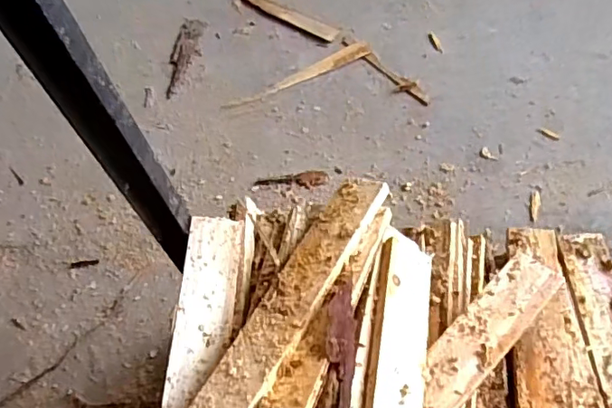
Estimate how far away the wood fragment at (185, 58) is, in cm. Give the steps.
Opposite edges: (195, 19), (169, 98)
Real size ≈ 24.5 cm
Size in pixels = √((195 - 169)² + (98 - 19)²) = 83 px
Focal length ≈ 540 px
Depth = focal length · real size / size in pixels = 540 · 24.5 / 83 = 159.4 cm
